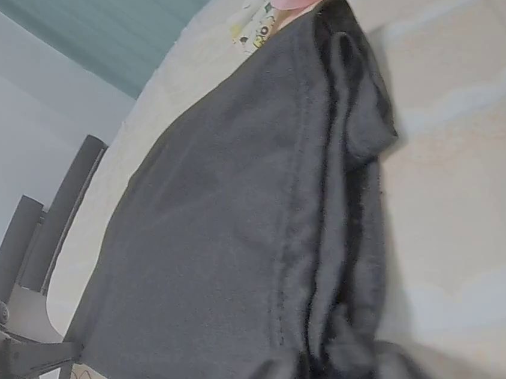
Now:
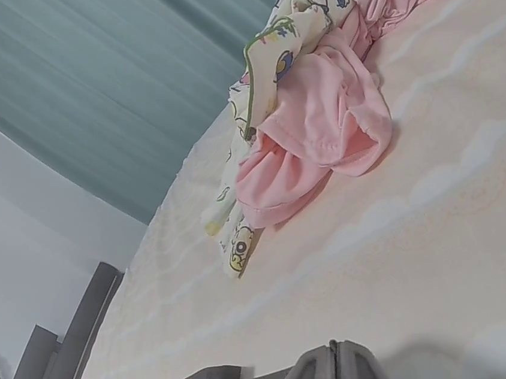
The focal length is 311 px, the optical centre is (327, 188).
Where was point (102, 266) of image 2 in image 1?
[89, 138]
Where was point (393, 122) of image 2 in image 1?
out of view
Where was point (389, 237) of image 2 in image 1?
out of view
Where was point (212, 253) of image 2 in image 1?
[230, 56]
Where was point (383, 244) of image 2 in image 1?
out of view
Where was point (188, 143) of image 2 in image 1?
[187, 19]
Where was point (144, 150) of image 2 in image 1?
[141, 23]
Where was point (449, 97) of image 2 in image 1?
out of view
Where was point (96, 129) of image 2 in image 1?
[95, 0]
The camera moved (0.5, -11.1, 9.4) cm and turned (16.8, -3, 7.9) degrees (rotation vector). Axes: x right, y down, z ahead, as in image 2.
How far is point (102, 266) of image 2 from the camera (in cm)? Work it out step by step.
In image 1: (89, 138)
Lens distortion: too large to triangulate
Depth ≈ 197.8 cm
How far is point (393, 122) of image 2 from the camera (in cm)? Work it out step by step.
In image 1: out of view, so can't triangulate
Depth ≈ 19.3 cm
